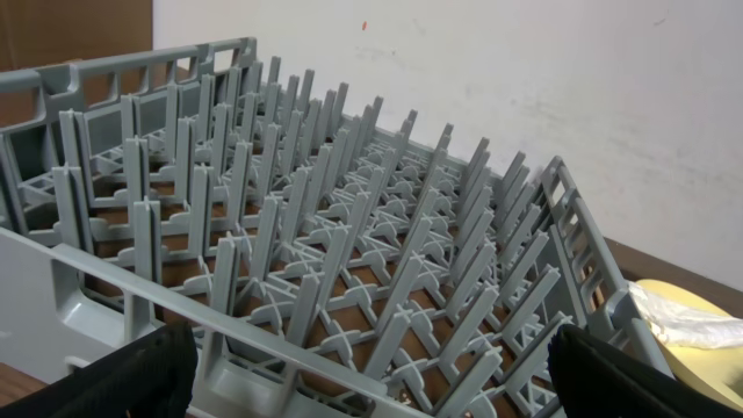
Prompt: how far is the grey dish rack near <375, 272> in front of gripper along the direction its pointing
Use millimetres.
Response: 222

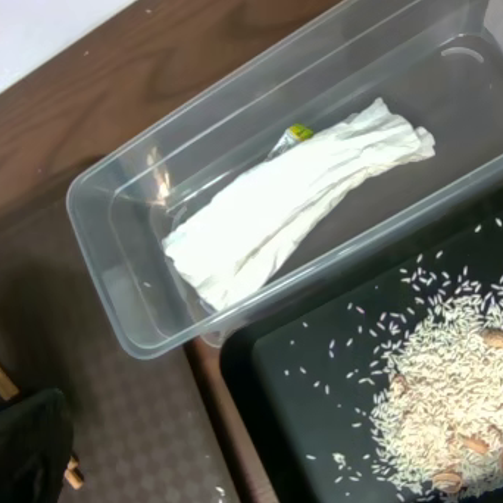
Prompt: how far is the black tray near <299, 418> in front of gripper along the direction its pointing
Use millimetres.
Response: 210

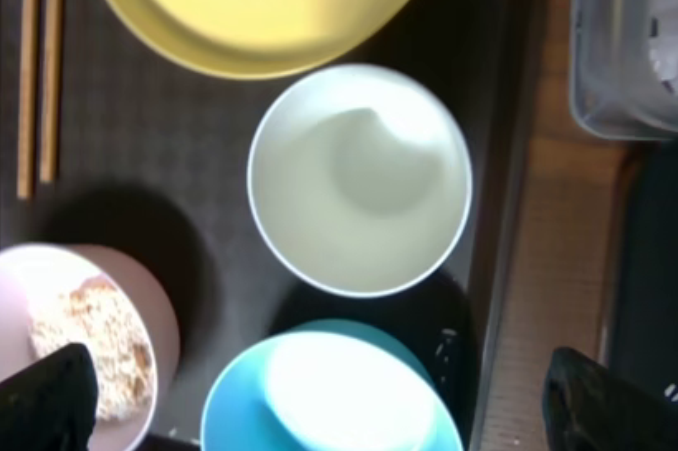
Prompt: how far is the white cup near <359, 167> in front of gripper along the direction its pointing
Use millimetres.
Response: 172

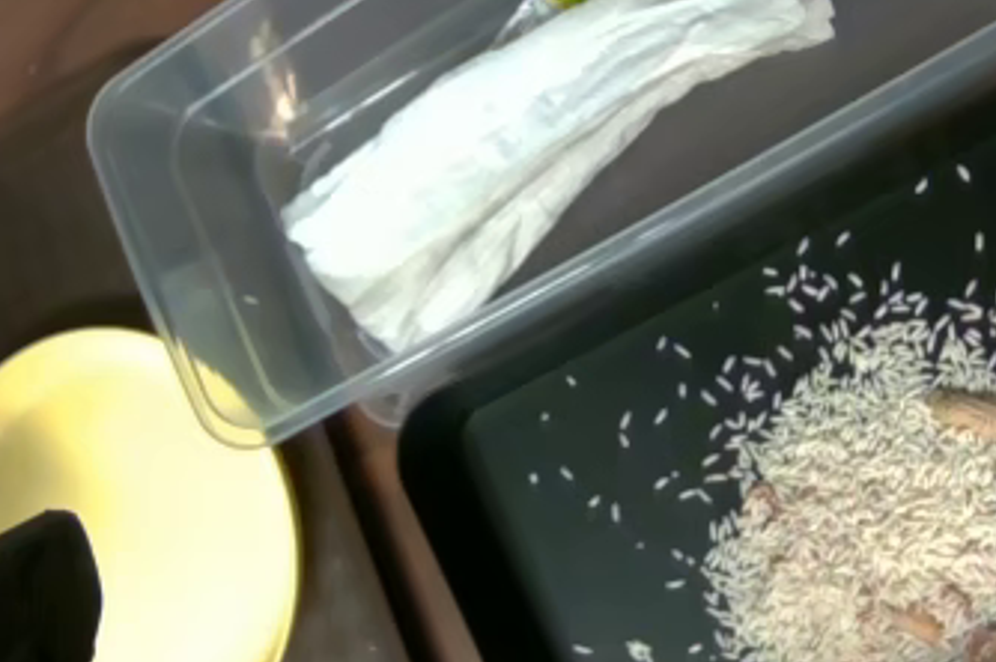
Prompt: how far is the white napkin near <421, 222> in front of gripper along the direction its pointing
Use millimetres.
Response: 250

